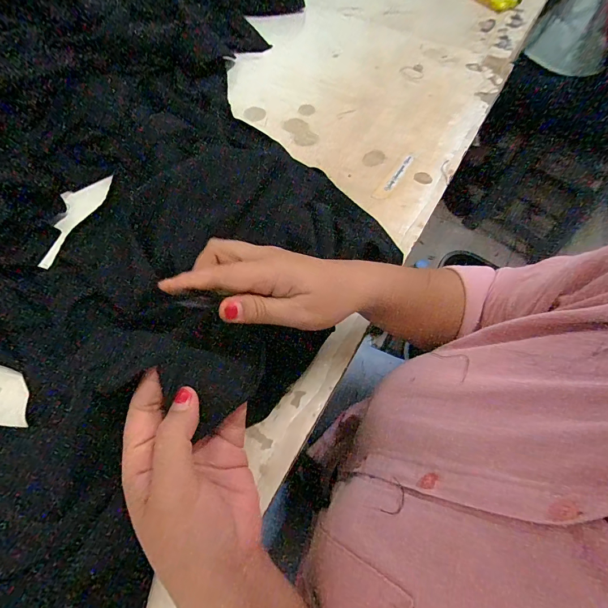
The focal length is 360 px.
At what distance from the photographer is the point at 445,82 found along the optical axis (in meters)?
0.640

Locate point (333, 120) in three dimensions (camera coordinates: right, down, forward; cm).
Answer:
(4.9, -30.1, 58.9)

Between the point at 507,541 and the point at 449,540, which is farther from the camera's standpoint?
the point at 449,540

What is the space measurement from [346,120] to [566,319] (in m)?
0.484

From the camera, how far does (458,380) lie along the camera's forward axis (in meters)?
0.250

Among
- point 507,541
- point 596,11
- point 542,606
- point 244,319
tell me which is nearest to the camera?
point 542,606

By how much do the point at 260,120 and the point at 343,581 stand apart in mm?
588

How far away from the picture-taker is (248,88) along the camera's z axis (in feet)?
2.217

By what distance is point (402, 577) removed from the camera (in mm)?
197

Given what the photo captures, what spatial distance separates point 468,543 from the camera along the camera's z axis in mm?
185

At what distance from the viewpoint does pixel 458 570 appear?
18.0 cm

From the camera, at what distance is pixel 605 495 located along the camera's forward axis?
0.155m

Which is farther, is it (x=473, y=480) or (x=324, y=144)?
(x=324, y=144)

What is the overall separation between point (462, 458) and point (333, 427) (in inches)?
12.27

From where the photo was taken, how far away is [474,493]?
7.86 inches

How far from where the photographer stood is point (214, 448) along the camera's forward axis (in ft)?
0.752

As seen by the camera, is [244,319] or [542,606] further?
[244,319]

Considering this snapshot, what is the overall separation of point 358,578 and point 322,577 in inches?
1.74

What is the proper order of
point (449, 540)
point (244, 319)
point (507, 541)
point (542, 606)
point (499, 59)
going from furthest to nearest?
point (499, 59) > point (244, 319) > point (449, 540) > point (507, 541) > point (542, 606)

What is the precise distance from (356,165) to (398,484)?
1.477ft

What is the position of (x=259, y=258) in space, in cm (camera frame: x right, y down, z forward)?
(-3.2, -3.2, 25.5)

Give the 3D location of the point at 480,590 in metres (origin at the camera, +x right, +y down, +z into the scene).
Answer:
(0.083, 0.135, 0.168)

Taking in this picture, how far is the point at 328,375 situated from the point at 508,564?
0.232 metres
